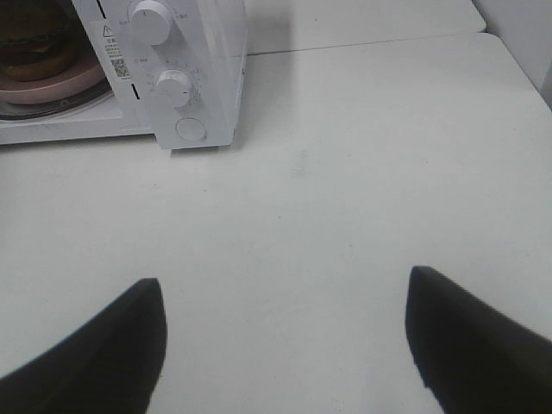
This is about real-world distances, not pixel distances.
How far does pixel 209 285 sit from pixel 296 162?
0.615 feet

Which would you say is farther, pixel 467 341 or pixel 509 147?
pixel 509 147

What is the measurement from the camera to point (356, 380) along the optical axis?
1.134 ft

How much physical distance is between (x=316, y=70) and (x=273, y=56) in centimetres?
8.0

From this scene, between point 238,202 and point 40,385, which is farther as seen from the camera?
point 238,202

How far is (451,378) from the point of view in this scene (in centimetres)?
9.9

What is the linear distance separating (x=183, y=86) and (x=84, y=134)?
0.534 ft

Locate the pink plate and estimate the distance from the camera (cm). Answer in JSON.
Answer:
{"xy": [52, 86], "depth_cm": 52.2}

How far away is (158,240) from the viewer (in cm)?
46.0

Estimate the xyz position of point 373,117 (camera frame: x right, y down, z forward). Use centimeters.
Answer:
(12.9, -9.8, 57.1)

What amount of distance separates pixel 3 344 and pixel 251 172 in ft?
0.978

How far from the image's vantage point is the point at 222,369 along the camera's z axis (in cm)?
36.2

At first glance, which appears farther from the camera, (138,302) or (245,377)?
(245,377)

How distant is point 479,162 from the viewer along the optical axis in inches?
19.67

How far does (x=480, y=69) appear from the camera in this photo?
0.625m

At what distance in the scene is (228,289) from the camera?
1.352 ft

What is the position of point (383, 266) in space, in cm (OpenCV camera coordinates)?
(10.3, 7.2, 41.5)

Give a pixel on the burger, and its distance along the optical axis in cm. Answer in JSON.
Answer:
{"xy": [35, 53], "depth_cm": 51.7}

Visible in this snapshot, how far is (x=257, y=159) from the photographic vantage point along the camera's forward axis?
0.533m
